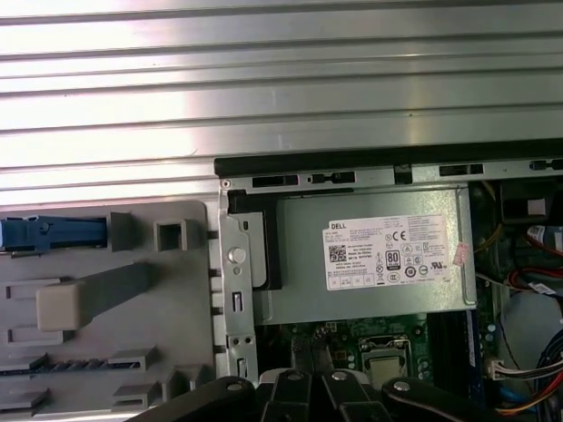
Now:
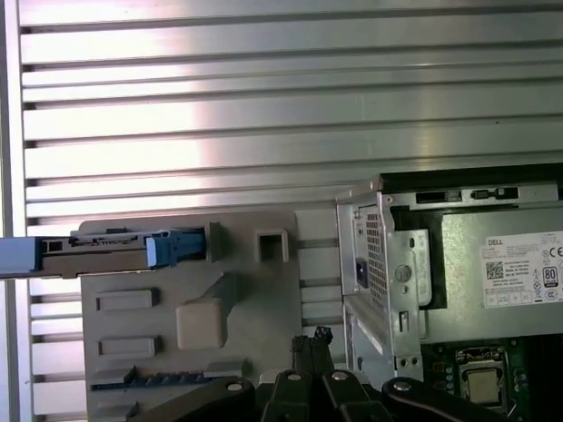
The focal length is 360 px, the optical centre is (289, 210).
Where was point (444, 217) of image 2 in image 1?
[287, 201]
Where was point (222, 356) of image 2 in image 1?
[131, 343]
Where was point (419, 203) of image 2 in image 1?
[255, 187]
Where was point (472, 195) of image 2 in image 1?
[309, 179]
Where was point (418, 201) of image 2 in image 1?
[254, 186]
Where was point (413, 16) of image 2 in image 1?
[325, 11]
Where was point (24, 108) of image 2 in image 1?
out of view
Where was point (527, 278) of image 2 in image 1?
[369, 261]
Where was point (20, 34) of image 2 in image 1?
out of view
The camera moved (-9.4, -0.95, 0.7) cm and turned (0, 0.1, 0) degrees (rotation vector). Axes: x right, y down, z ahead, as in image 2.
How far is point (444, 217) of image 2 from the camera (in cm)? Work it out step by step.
Same point in image 1: (287, 201)
Lens distortion: small
Corrected for the turn = (287, 201) rotated by (0, -0.1, 0) degrees = (286, 201)
Parallax in x = 286 - 444 = -158 px
Pixels from centre = 286 - 289 = -3 px
Depth = (focal length × move right - pixels from centre × move ahead) / parallax = (360 × (-9.4) - (-3) × 0.7) / (-158) = (-3384 - (-2.1)) / (-158) = -3381.9 / (-158) = 21.4 cm
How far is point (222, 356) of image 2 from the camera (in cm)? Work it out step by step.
Same point in image 1: (131, 343)
Lens distortion: small
Corrected for the turn = (131, 343) rotated by (0, -0.1, 0) degrees = (130, 343)
Parallax in x = 130 - 222 = -92 px
Pixels from centre = 130 - 289 = -159 px
Depth = (focal length × move right - pixels from centre × move ahead) / parallax = (360 × (-9.4) - (-159) × 0.7) / (-92) = (-3384 - (-111.3)) / (-92) = -3272.7 / (-92) = 35.6 cm
